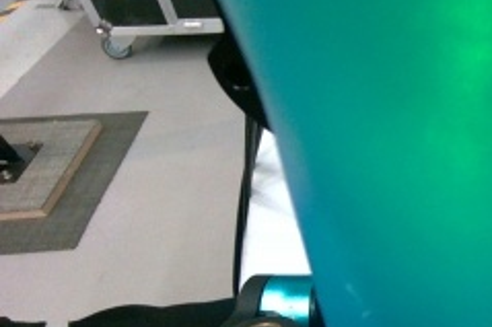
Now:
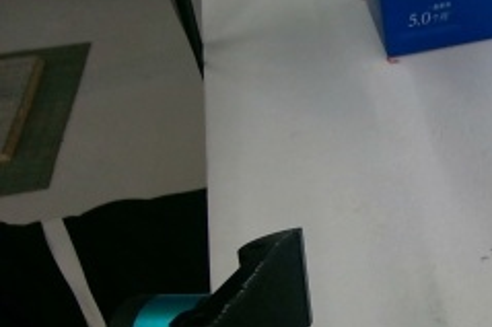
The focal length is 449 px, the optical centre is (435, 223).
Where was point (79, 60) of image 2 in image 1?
[134, 126]
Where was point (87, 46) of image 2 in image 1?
[144, 114]
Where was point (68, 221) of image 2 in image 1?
[73, 324]
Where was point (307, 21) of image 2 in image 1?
hidden
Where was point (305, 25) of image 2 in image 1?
hidden
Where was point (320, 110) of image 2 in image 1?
hidden
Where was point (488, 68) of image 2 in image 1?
out of view
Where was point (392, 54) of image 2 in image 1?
hidden
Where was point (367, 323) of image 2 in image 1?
out of view
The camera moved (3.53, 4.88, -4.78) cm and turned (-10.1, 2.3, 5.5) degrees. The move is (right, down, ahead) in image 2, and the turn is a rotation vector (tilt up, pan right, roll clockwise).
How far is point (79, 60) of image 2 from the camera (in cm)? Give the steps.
Same point in image 1: (134, 126)
Lens distortion: small
Without the rotation = (134, 126) rotated by (10.1, -2.3, -5.5) degrees = (78, 68)
Parallax in y = 68 - 60 = 8 px, too small to triangulate
Depth ≈ 141.1 cm
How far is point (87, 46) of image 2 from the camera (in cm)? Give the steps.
Same point in image 1: (144, 114)
Lens distortion: small
Without the rotation = (144, 114) rotated by (10.1, -2.3, -5.5) degrees = (86, 54)
Parallax in y = 54 - 46 = 8 px, too small to triangulate
Depth ≈ 145.4 cm
